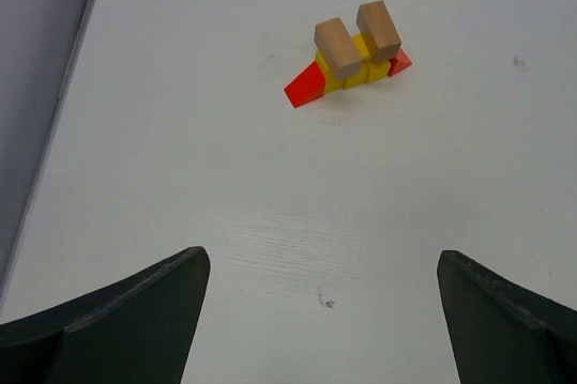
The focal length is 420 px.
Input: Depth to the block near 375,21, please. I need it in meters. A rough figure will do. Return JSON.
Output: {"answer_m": 0.39}
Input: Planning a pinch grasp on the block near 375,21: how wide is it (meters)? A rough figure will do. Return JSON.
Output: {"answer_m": 0.03}
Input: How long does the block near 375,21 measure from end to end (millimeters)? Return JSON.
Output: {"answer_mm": 54}
